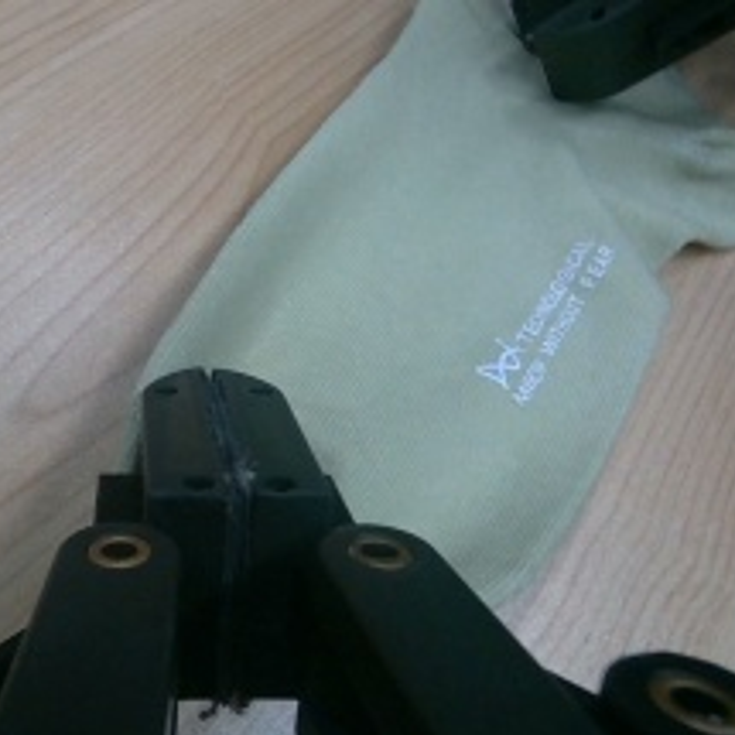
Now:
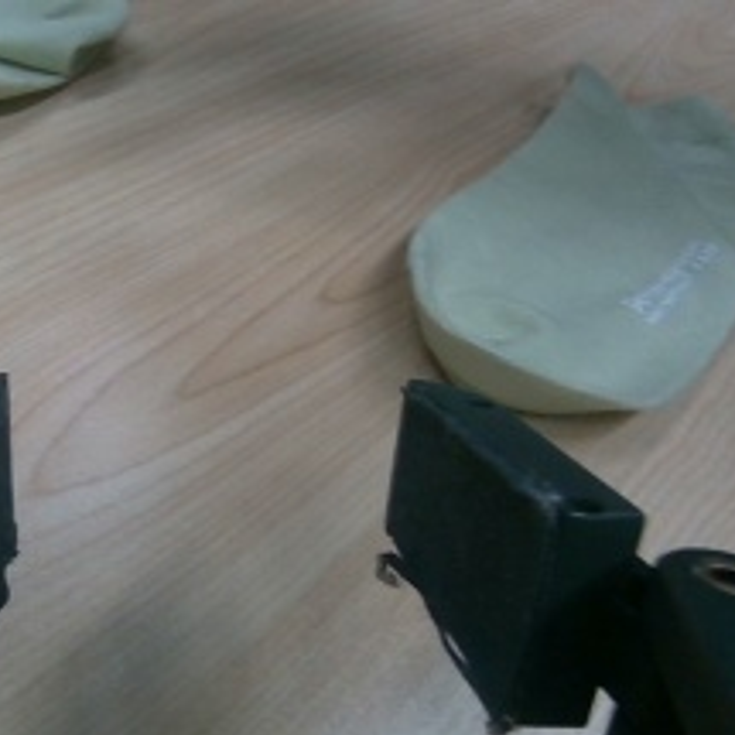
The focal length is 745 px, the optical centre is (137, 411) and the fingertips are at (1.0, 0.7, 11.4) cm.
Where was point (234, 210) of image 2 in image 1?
out of view
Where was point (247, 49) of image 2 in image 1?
out of view
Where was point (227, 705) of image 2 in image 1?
out of view
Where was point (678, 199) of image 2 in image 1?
[561, 170]
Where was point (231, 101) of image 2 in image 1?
out of view
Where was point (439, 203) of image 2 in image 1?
[233, 211]
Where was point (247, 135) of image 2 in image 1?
out of view
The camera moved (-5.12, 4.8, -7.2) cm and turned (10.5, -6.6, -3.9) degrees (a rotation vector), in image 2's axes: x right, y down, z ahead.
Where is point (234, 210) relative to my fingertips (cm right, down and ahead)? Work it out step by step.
Match in image 1: out of view, so can't triangulate
Depth by eye ≈ 20.5 cm
Right of the camera = (x - centre x) · depth / focal length = (234 - 137) · 20.5 / 745 = 2.7 cm
Down from the camera = (y - centre y) · depth / focal length = (210 - 411) · 20.5 / 745 = -5.5 cm
Offset = (right, down, depth) - fingertips = (2.7, -5.5, 20.5) - (1.0, 0.7, 11.4) = (1.7, -6.2, 9.1) cm
If I closed now, would that point be between the fingertips? no
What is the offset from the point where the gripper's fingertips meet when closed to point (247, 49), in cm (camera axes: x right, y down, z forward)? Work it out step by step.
Match in image 1: out of view, so can't triangulate
Depth by eye ≈ 26.4 cm
Right of the camera = (x - centre x) · depth / focal length = (247 - 137) · 26.4 / 745 = 3.9 cm
Down from the camera = (y - centre y) · depth / focal length = (49 - 411) · 26.4 / 745 = -12.8 cm
Offset = (right, down, depth) - fingertips = (3.9, -12.8, 26.4) - (1.0, 0.7, 11.4) = (2.9, -13.5, 15.0) cm
If I closed now, would that point be between the fingertips? no
